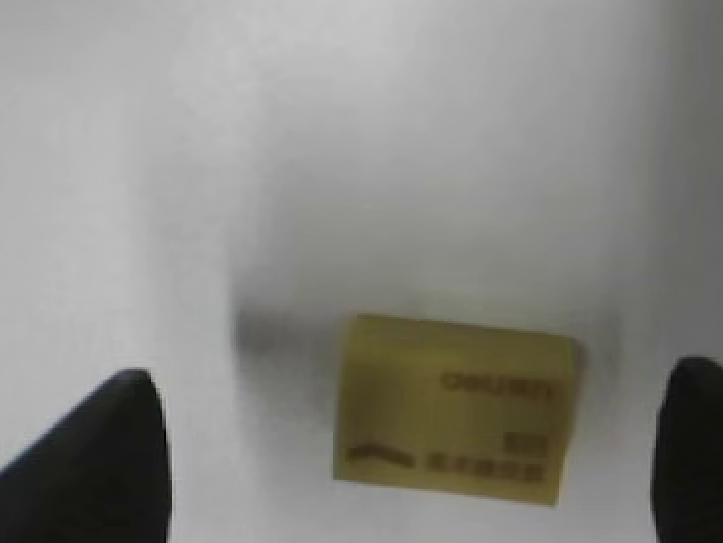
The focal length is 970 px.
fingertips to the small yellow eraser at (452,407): 0.01 metres.
